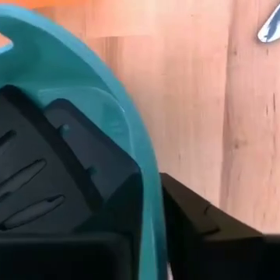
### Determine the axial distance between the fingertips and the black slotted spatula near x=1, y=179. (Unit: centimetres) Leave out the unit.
3.7

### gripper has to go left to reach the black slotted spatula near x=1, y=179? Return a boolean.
true

